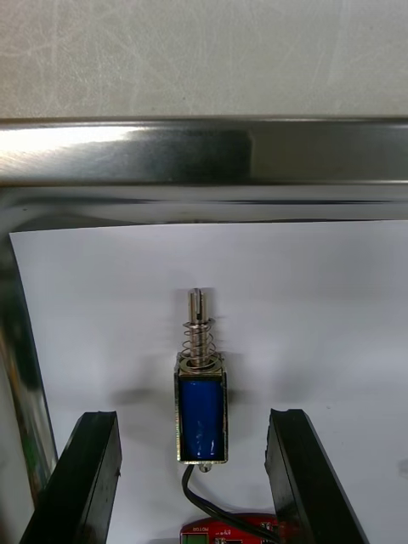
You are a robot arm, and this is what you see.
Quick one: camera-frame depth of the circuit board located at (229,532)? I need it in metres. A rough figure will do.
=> 0.13 m
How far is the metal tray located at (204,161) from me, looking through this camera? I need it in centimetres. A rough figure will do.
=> 6 cm
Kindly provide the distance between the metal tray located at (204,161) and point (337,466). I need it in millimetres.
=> 123 mm
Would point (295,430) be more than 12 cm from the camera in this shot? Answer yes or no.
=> No
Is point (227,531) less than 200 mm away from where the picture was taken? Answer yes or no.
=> Yes
